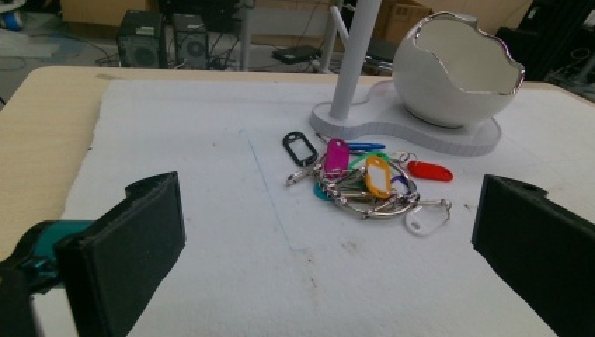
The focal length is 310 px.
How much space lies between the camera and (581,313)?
6.3 centimetres

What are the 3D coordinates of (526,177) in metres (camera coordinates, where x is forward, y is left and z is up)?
(0.328, -0.249, -0.010)

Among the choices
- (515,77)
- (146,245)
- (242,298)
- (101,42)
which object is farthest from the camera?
(101,42)

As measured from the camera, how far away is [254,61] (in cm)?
218.0

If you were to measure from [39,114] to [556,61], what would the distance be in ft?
5.509

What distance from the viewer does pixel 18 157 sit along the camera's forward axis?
0.825ft

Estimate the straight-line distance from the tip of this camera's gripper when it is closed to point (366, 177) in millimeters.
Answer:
140

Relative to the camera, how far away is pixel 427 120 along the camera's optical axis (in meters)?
0.351

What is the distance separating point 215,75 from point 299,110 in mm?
159

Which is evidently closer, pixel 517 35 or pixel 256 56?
pixel 256 56

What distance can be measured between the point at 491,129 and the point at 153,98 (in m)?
0.400

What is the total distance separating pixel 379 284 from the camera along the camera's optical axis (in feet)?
0.641

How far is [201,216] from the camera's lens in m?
0.214

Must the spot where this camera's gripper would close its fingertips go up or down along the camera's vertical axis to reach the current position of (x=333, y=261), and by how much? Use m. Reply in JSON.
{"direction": "down", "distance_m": 0.055}

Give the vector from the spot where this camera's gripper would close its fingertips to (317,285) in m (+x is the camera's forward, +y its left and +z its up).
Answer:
(0.074, -0.003, -0.065)

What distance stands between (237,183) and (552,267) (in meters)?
0.207

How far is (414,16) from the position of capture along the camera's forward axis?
2.144m

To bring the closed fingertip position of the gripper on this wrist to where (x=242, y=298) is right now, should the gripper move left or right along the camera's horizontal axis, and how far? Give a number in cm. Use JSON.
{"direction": "left", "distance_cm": 4.1}

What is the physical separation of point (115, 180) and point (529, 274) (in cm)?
24.7

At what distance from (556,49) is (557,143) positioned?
112.4 centimetres

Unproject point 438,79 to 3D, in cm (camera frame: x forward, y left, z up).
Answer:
(30.5, -14.2, 9.0)

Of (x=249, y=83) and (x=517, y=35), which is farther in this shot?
(x=517, y=35)

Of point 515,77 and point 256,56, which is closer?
point 515,77

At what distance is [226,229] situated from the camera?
209 millimetres

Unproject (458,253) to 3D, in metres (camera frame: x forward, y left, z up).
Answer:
(0.227, -0.120, -0.063)

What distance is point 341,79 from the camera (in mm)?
306

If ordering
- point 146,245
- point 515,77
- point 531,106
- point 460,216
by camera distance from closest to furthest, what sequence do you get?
point 146,245 → point 460,216 → point 515,77 → point 531,106
